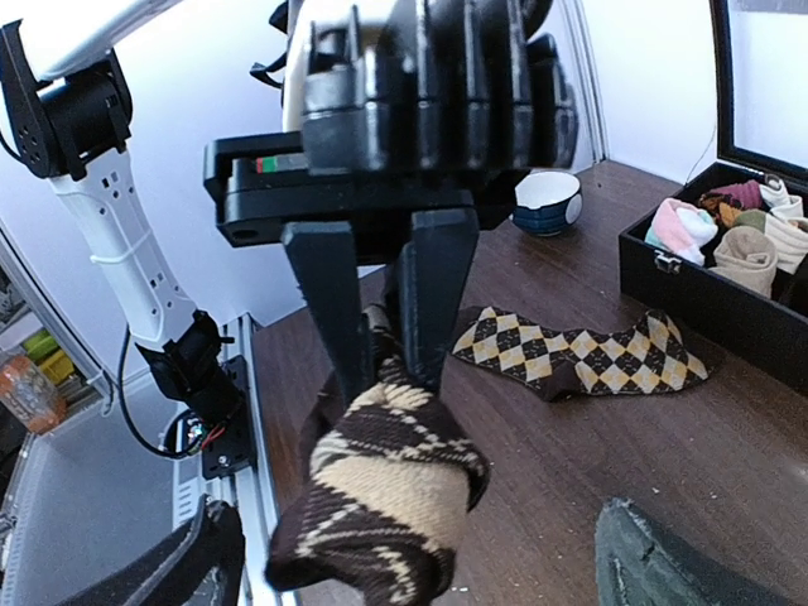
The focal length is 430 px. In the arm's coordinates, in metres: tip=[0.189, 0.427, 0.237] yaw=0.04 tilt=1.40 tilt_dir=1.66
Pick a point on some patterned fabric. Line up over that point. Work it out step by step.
Patterned fabric: pixel (397, 474)
Spot straight below the gripper: (417, 528)
Gap right in the picture ≈ -0.001 m
Gap up in the picture ≈ 0.009 m
Picture right, in the arm's axes = (cos(yaw), sin(yaw)) = (cos(0.04), sin(0.04)) = (0.999, 0.040)
Picture up, in the arm's axes = (-sin(yaw), cos(yaw)) = (-0.040, 0.999)
Move = gap right × picture right + gap up × picture up = -0.001 × (0.999, 0.040) + 0.009 × (-0.040, 0.999) = (-0.001, 0.009) m
Target = tip + move = (0.189, 0.427) + (-0.001, 0.009) = (0.188, 0.436) m
Distance to move = √((-0.001)² + 0.009²) = 0.009 m
Lined up to begin with (within 0.02 m)? 0.009 < 0.02, so yes
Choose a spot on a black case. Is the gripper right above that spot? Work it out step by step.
Black case: pixel (759, 328)
Spot straight below the gripper: (417, 528)
Gap right in the picture ≈ 0.261 m
Gap up in the picture ≈ 0.177 m
Picture right, in the arm's axes = (cos(yaw), sin(yaw)) = (cos(0.04), sin(0.04)) = (0.999, 0.040)
Picture up, in the arm's axes = (-sin(yaw), cos(yaw)) = (-0.040, 0.999)
Move = gap right × picture right + gap up × picture up = 0.261 × (0.999, 0.040) + 0.177 × (-0.040, 0.999) = (0.254, 0.187) m
Target = tip + move = (0.189, 0.427) + (0.254, 0.187) = (0.443, 0.614) m
Distance to move = √(0.254² + 0.187²) = 0.315 m
Lined up (within 0.02 m)? 0.315 ≥ 0.02, so no
